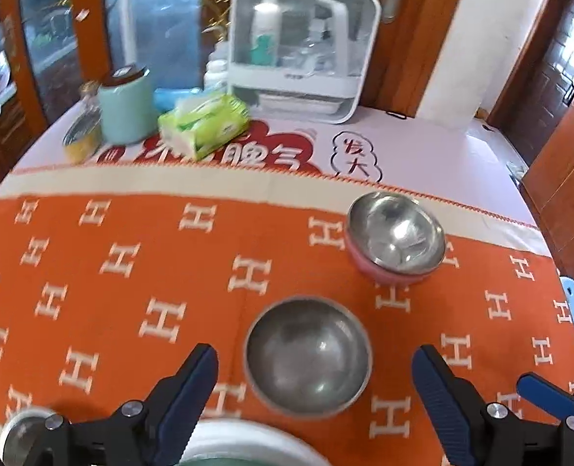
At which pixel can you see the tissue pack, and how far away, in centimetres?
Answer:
[204, 122], 44.4 cm
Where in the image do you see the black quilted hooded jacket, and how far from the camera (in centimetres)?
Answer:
I don't see a black quilted hooded jacket.
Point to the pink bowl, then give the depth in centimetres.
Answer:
[394, 237], 35.2 cm
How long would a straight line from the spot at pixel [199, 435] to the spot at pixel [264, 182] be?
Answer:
Approx. 34.3 cm
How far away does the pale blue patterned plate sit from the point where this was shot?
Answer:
I can't find the pale blue patterned plate in this picture.
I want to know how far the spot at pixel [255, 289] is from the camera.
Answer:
Approx. 33.2 cm
